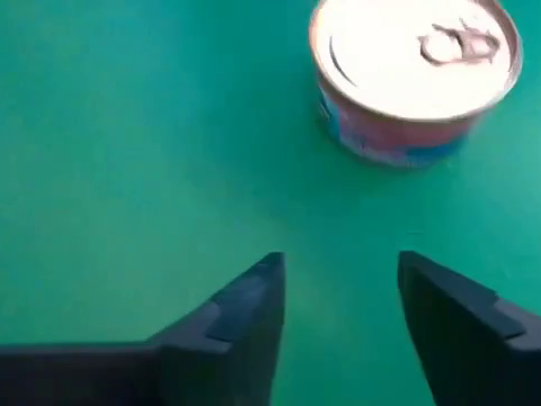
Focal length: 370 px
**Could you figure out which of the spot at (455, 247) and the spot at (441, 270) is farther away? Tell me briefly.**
I'd go with the spot at (455, 247).

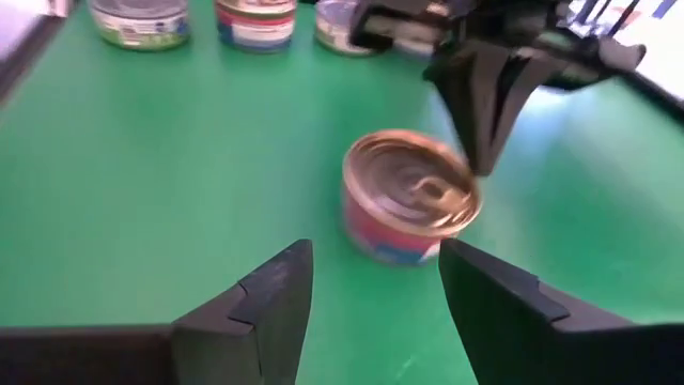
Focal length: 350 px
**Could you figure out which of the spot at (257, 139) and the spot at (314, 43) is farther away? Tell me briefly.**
I'd go with the spot at (314, 43).

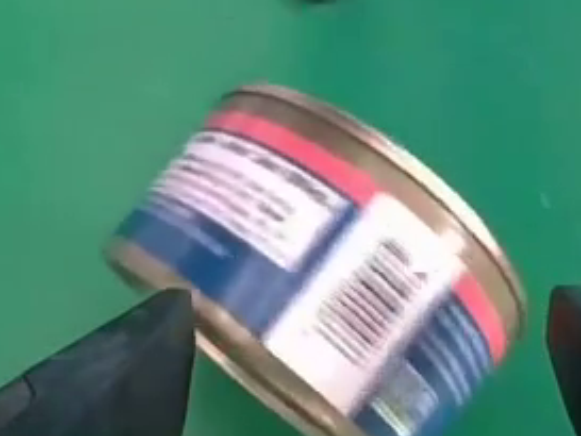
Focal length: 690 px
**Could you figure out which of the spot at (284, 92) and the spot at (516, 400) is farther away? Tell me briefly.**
I'd go with the spot at (516, 400).

